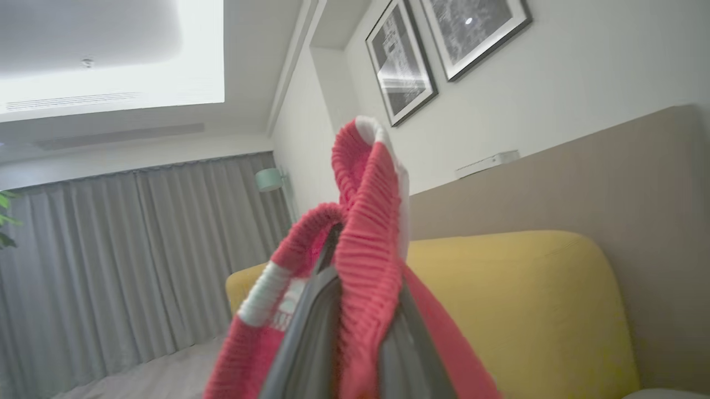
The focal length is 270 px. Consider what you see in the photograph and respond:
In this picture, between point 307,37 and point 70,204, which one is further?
point 70,204

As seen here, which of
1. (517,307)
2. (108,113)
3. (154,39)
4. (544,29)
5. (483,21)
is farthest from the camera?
(108,113)

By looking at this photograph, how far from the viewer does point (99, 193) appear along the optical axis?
9.292 feet

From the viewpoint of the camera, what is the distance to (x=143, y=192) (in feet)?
9.882

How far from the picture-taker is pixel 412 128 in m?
1.631

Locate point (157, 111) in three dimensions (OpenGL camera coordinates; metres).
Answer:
(-1.951, 0.988, -2.615)

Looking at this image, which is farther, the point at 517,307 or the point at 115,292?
the point at 115,292

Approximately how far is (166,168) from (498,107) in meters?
3.488

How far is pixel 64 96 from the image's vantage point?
212.5 cm

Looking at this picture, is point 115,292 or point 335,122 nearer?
point 335,122

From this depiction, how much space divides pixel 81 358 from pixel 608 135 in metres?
4.160

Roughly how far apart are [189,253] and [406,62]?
3026mm

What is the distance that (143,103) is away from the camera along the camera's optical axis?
239.8cm

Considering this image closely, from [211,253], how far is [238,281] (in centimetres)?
92.1

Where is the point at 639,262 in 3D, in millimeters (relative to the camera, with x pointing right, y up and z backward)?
(708, -127, -643)

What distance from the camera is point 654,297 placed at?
0.625 metres

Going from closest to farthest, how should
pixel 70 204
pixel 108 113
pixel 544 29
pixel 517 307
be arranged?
pixel 517 307
pixel 544 29
pixel 108 113
pixel 70 204

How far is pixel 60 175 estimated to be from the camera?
2677 mm

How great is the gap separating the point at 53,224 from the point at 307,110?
2872 mm

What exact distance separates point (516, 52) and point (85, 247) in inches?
154.98

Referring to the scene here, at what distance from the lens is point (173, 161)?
3.164m

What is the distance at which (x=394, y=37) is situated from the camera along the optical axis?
151.8 cm

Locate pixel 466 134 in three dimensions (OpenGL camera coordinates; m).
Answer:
(0.541, 0.375, -1.311)
